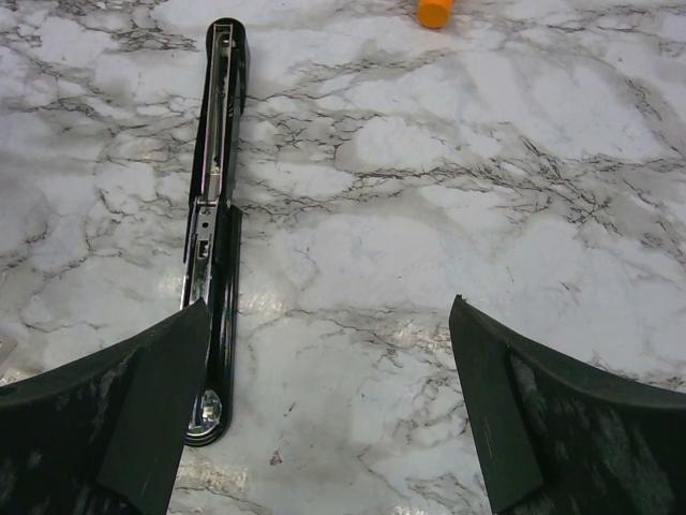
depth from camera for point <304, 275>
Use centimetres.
approximately 28.2 cm

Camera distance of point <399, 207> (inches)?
approximately 11.6 in

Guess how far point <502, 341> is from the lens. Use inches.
approximately 4.1 in

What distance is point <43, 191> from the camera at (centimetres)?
approximately 29.3 cm

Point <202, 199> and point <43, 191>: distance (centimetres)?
approximately 12.5 cm

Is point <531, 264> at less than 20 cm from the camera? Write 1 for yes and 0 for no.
0

